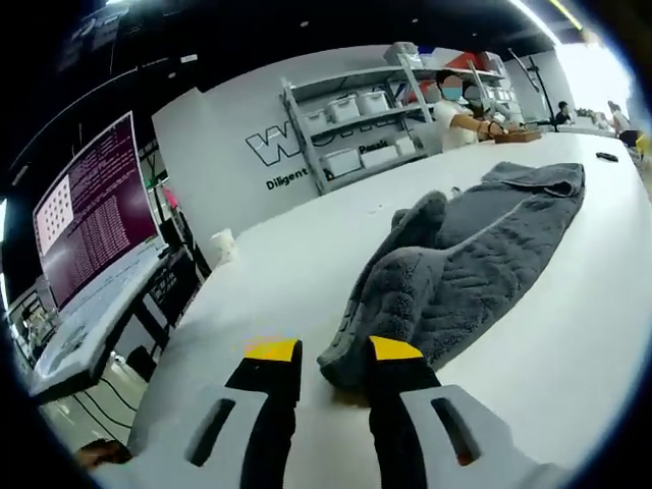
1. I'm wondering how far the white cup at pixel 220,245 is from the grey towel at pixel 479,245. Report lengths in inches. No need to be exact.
24
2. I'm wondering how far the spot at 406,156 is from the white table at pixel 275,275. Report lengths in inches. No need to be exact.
97
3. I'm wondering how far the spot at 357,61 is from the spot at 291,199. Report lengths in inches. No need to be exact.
90
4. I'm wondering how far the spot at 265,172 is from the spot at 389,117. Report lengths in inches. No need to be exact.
74
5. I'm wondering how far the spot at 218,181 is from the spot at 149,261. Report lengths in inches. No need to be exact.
102
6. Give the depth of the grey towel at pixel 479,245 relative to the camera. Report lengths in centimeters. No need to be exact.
19
